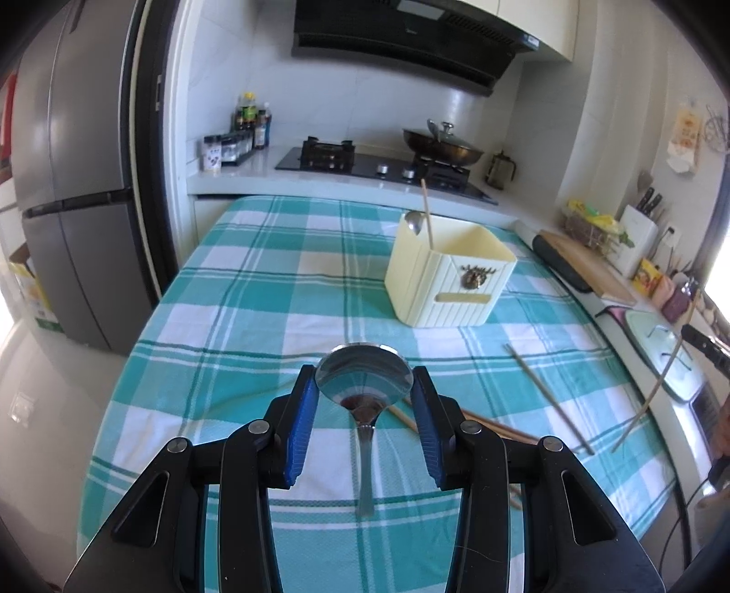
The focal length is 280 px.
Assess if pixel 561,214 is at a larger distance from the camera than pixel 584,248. Yes
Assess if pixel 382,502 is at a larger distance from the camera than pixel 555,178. No
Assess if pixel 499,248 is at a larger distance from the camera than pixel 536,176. No
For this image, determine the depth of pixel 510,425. 29.3 cm
